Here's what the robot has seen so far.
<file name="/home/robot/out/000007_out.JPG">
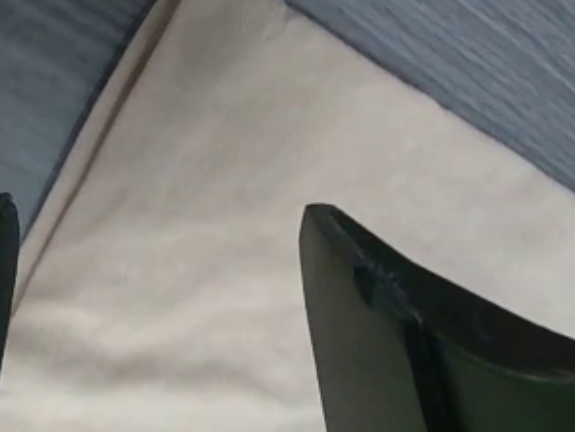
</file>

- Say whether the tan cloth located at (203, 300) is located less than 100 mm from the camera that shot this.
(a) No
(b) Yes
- (a)
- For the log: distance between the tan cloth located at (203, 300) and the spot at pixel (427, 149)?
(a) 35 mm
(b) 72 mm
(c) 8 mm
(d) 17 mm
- (b)
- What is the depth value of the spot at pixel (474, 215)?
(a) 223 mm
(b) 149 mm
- (a)
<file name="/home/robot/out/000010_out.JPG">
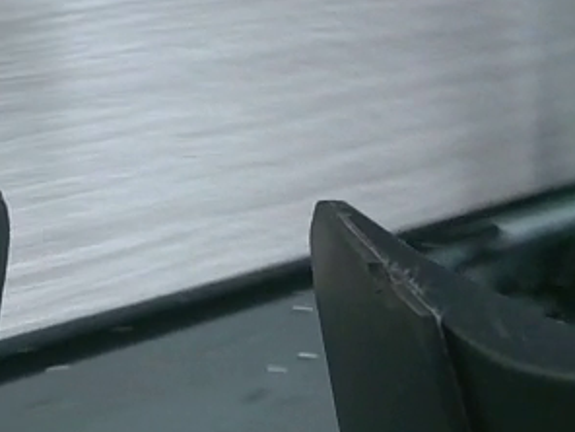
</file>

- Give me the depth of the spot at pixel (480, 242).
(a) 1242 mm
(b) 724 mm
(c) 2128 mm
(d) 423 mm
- (d)
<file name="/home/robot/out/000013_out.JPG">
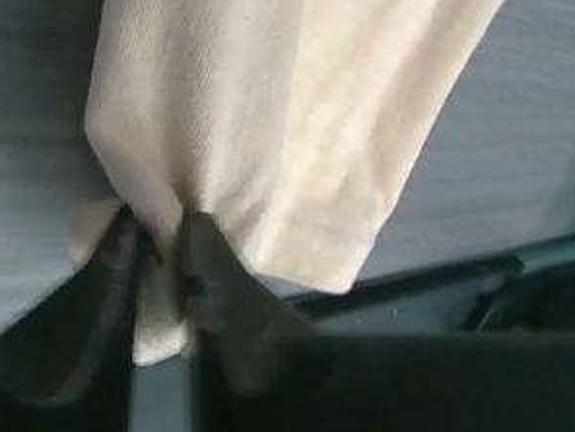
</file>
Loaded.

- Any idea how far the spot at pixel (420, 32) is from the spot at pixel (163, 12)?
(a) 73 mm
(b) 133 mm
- (b)
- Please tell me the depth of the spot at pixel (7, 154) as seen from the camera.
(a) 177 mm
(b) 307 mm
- (a)
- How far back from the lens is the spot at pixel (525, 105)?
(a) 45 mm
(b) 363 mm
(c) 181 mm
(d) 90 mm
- (b)
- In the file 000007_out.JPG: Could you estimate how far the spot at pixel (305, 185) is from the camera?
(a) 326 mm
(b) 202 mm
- (b)
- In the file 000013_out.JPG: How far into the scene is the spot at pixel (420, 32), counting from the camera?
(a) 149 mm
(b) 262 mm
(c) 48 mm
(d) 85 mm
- (b)
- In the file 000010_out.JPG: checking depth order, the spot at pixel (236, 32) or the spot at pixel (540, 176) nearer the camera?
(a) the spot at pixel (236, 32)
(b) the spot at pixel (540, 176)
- (a)
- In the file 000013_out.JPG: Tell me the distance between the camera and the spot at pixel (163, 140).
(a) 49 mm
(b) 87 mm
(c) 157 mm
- (c)
